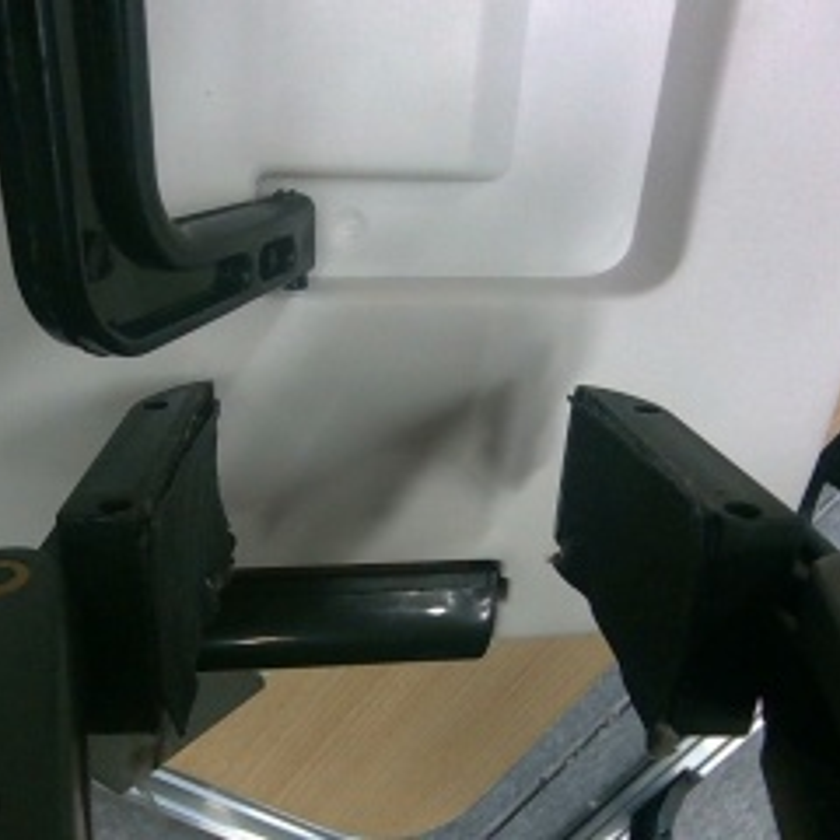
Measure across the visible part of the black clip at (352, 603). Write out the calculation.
Actual size: about 1.7 cm
Edge pixels: (351, 564), (354, 662)
Size in pixels = sqrt((354 - 351)^2 + (662 - 564)^2) = 98 px
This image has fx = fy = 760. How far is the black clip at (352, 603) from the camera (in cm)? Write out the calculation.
Depth = focal length * actual size / size in pixels = 760 * 1.7 / 98 = 13.2 cm
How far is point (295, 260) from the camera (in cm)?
8.1
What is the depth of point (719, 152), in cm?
10.2
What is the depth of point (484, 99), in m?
0.10
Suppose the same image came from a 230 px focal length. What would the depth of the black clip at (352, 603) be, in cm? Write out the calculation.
Depth = focal length * actual size / size in pixels = 230 * 1.7 / 98 = 4.0 cm
